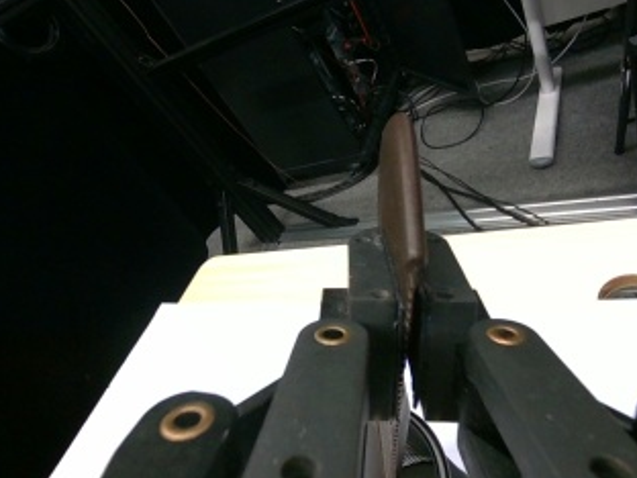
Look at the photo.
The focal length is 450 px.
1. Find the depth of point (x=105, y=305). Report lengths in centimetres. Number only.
132.0
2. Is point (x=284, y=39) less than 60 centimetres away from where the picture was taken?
No
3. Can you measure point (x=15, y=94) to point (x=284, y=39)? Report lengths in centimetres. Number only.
73.2
